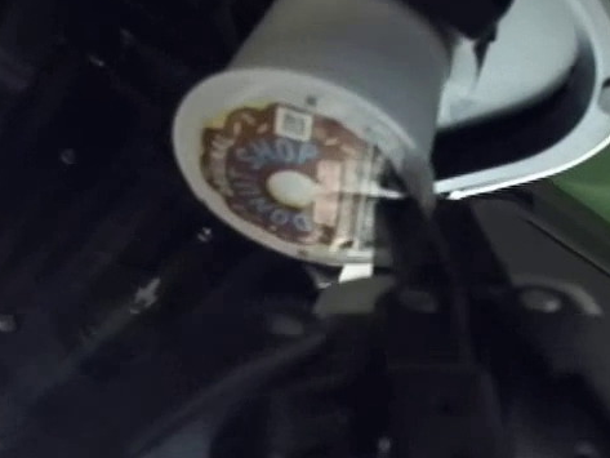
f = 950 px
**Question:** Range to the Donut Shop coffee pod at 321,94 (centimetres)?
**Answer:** 16.0 cm.

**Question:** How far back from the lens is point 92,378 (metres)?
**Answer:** 0.199 m.

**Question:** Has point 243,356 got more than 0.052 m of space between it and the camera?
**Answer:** Yes.

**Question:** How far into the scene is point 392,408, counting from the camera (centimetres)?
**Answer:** 9.9 cm.

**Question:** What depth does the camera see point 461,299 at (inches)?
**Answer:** 5.3 in.

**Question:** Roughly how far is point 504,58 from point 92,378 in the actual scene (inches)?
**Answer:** 4.3 in.

